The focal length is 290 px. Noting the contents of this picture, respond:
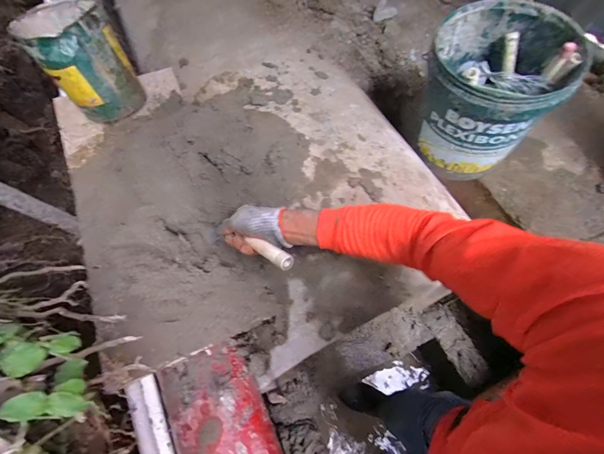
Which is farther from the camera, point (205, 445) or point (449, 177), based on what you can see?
point (449, 177)

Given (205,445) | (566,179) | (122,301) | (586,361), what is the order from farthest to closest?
(566,179) > (122,301) > (205,445) > (586,361)

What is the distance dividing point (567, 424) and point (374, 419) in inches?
51.44

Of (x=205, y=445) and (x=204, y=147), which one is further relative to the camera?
(x=204, y=147)

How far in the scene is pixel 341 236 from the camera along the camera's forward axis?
44.8cm

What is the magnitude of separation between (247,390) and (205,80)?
81.1 cm

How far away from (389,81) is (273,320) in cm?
88.0

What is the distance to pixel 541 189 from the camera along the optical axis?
2.607ft

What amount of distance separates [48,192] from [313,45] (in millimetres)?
1018

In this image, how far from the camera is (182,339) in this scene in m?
0.556

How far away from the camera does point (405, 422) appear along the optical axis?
4.011 feet

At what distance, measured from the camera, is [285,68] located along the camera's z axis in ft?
2.662

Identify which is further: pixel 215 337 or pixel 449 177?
pixel 449 177

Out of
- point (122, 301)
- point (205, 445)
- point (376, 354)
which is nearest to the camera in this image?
point (205, 445)

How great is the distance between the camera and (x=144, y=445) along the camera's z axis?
531 millimetres

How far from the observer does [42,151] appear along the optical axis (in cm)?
115.4

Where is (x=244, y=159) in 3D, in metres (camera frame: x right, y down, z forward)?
(-0.127, -0.151, 0.668)

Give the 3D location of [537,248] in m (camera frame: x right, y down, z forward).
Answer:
(0.195, 0.018, 0.230)

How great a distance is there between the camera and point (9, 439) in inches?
10.58

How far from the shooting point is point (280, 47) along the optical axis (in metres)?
0.855

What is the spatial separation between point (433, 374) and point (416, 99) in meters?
1.191

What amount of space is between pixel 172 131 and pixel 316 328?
550mm

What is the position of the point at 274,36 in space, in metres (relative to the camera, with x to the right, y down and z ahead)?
(-0.079, -0.556, 0.870)
